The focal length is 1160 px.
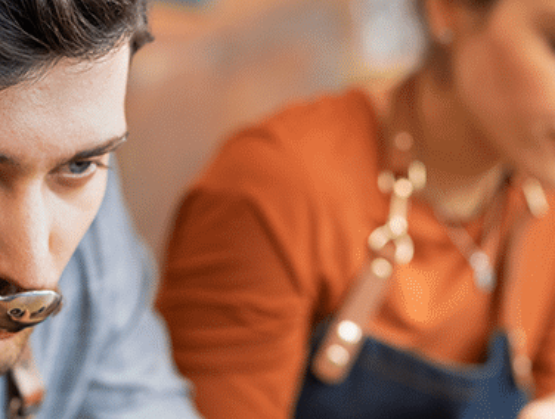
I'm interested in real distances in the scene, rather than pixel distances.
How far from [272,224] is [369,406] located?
0.28m

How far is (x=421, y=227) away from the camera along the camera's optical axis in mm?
1502

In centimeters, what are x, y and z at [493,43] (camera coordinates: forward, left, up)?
(141, -26, 20)

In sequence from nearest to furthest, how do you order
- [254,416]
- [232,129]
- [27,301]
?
[27,301] < [254,416] < [232,129]

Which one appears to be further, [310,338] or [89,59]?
[310,338]

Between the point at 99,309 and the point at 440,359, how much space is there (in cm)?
52

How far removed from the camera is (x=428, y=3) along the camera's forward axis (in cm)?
153

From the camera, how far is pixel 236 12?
2112 millimetres

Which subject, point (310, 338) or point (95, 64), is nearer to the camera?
point (95, 64)

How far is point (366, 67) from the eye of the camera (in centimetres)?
223

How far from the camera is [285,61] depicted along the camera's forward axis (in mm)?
2156

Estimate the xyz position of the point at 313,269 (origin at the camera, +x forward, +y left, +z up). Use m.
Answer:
(1.39, -0.04, -0.07)

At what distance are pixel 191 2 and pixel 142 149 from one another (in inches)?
10.9

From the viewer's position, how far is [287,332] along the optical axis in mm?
1349

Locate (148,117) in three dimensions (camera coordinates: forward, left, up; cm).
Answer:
(202, 23, 16)

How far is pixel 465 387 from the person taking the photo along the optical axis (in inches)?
57.7

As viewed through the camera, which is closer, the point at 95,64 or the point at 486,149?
the point at 95,64

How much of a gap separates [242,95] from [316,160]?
73 centimetres

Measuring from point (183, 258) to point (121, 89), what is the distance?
0.56 meters

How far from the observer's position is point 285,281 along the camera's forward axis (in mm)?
1358

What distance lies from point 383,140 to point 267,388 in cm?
37

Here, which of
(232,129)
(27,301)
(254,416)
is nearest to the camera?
(27,301)

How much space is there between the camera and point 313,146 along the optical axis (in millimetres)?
1432
